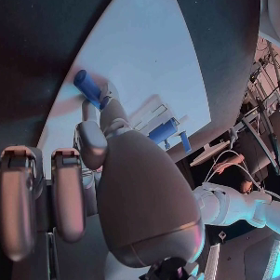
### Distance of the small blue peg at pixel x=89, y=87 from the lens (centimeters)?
about 10.1 cm

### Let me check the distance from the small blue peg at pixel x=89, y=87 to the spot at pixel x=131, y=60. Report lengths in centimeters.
about 4.4 cm

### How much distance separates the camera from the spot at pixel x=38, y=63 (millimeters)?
about 72 mm

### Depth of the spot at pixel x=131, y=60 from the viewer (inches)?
about 4.2 in

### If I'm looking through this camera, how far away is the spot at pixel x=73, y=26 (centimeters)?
about 6.7 cm

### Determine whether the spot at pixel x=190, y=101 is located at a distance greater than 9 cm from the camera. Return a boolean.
true

